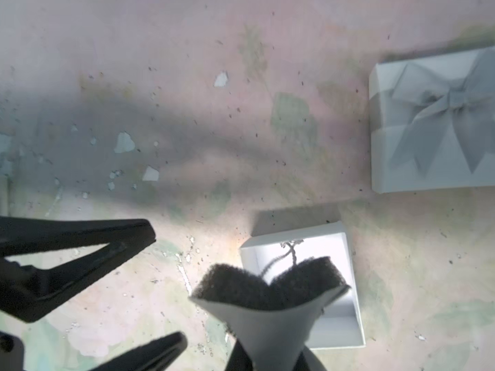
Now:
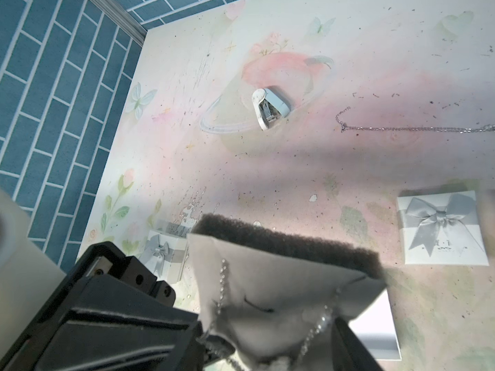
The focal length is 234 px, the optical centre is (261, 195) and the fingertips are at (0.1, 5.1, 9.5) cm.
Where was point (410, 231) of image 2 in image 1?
[394, 133]
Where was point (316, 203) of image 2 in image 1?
[227, 91]
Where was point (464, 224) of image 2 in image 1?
[491, 113]
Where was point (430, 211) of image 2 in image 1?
[437, 90]
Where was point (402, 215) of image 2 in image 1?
[381, 103]
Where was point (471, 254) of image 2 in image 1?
[492, 168]
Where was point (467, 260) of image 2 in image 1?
[482, 179]
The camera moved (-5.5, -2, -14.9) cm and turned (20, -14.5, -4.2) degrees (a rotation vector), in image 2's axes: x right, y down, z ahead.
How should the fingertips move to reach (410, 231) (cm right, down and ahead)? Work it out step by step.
Same point in image 1: (394, 133)
Lens distortion: small
Without the rotation = (394, 133) rotated by (-20, 14.5, 4.2) degrees = (485, 227)
Disparity in x = 485 - 410 = 75 px
Pixels from centre = 485 - 261 = 224 px
Depth = (focal length × move right - pixels from centre × move ahead) / disparity = (234 × (-5.5) - 224 × (-14.9)) / 75 = (-1287 - (-3337.6)) / 75 = 2050.6 / 75 = 27.3 cm
Right of the camera ≈ 17.4 cm
Down from the camera ≈ 3.9 cm
From the fingertips = (right, down, depth) - fingertips = (17.4, 3.9, 27.3) - (0.1, 5.1, 9.5) = (17.3, -1.2, 17.8) cm
Would closing now pinch that exact spot? no
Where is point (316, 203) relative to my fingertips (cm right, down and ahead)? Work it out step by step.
Same point in image 1: (227, 91)
Lens distortion: small
Without the rotation = (227, 91) rotated by (-20, 14.5, 4.2) degrees = (292, 179)
Disparity in x = 292 - 316 = -24 px
Pixels from centre = 292 - 261 = 31 px
Depth = (focal length × move right - pixels from centre × move ahead) / disparity = (234 × (-5.5) - 31 × (-14.9)) / (-24) = (-1287 - (-461.9)) / (-24) = -825.1 / (-24) = 34.4 cm
Right of the camera = (x - centre x) × depth / focal length = (316 - 261) × 34.4 / 234 = 8.1 cm
Down from the camera = (y - centre y) × depth / focal length = (203 - 195) × 34.4 / 234 = 1.2 cm
From the fingertips = (right, down, depth) - fingertips = (8.1, 1.2, 34.4) - (0.1, 5.1, 9.5) = (8.0, -3.9, 24.9) cm
Would closing now pinch that exact spot? no
